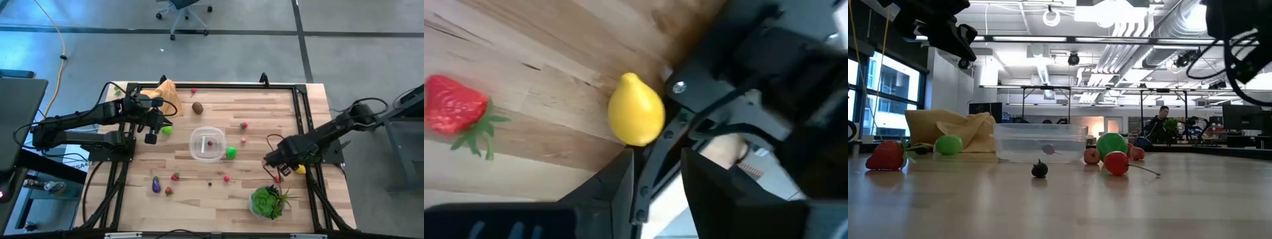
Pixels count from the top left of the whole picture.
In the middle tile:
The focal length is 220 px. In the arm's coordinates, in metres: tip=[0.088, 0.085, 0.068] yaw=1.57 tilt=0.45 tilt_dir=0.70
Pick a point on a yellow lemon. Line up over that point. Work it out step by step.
Yellow lemon: at (636, 117)
Spot straight below the gripper: (631, 96)
Gap right in the picture ≈ 0.002 m
Gap up in the picture ≈ -0.015 m
Picture right, in the arm's axes = (cos(yaw), sin(yaw)) = (cos(1.57), sin(1.57)) = (0.001, 1.000)
Picture up, in the arm's axes = (-sin(yaw), cos(yaw)) = (-1.000, 0.001)
Move = gap right × picture right + gap up × picture up = 0.002 × (0.001, 1.000) + (-0.015) × (-1.000, 0.001) = (0.015, 0.002) m
Target = tip + move = (0.088, 0.085) + (0.015, 0.002) = (0.103, 0.087) m
Distance to move = √(0.015² + 0.002²) = 0.015 m
Already lined up (within 0.02 m)? 0.015 < 0.02, so yes
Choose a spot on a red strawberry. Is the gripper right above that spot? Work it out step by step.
Red strawberry: at (454, 107)
Spot straight below the gripper: (631, 96)
Gap right in the picture ≈ -0.111 m
Gap up in the picture ≈ 0.006 m, ignoring height (the point only appears below the landing spot because of the viewpoint)
Picture right, in the arm's axes = (cos(yaw), sin(yaw)) = (cos(1.57), sin(1.57)) = (0.001, 1.000)
Picture up, in the arm's axes = (-sin(yaw), cos(yaw)) = (-1.000, 0.001)
Move = gap right × picture right + gap up × picture up = -0.111 × (0.001, 1.000) + 0.006 × (-1.000, 0.001) = (-0.006, -0.111) m
Target = tip + move = (0.088, 0.085) + (-0.006, -0.111) = (0.082, -0.026) m
Distance to move = √((-0.006)² + (-0.111)²) = 0.111 m
Lined up (within 0.02 m)? 0.111 ≥ 0.02, so no
